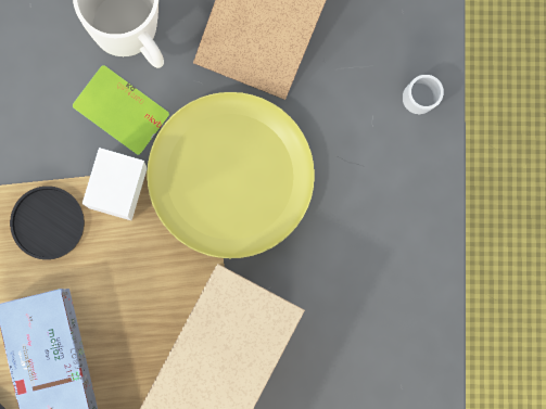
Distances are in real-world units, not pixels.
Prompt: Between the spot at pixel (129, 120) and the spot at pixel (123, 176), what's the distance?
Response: approx. 4 inches

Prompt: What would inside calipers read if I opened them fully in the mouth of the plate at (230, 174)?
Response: approx. 6 inches

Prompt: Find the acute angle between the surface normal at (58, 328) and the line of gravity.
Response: approx. 0 deg

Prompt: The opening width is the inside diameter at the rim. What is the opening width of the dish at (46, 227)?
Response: approx. 3 inches

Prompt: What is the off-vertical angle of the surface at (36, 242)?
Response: approx. 90 deg

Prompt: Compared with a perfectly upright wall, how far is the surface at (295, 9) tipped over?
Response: approx. 60 deg

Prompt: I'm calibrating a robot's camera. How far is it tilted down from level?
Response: approx. 84 deg

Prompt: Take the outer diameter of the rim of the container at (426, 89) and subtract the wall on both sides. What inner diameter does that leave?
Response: approx. 1 inch

